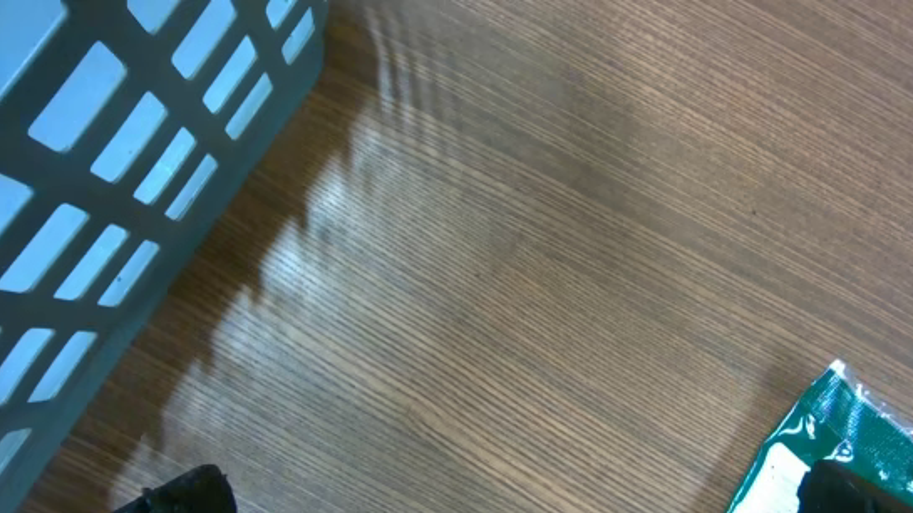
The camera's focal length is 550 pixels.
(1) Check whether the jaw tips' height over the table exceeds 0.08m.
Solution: yes
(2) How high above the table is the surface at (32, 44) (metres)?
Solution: 0.134m
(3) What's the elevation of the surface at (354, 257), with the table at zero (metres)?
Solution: 0.000m
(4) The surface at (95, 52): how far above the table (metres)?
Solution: 0.123m
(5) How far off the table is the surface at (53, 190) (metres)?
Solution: 0.107m
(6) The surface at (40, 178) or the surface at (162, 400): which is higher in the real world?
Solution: the surface at (40, 178)
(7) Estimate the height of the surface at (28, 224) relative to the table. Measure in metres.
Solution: 0.107m
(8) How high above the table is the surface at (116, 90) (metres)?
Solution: 0.111m
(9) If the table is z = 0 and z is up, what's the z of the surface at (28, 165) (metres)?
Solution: 0.118m
